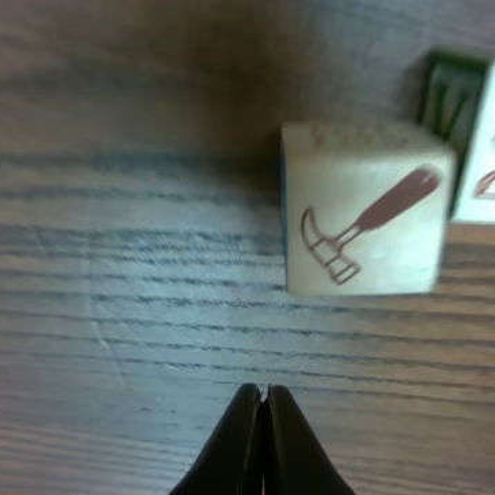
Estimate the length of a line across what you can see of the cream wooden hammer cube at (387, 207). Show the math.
Physical span ≈ 3.0 cm
Opposite edges: (285, 209), (447, 207)
Span in the image = sqrt((447 - 285)^2 + (209 - 207)^2) = 162 px
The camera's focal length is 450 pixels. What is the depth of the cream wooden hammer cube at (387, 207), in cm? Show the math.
Distance from the camera = focal length * physical span / span in the image = 450 * 3.0 / 162 = 8.3 cm
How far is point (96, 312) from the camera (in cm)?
13.0
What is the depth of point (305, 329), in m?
0.133
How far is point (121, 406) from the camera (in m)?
0.146
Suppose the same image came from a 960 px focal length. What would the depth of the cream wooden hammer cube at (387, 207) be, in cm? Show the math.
Distance from the camera = focal length * physical span / span in the image = 960 * 3.0 / 162 = 17.8 cm
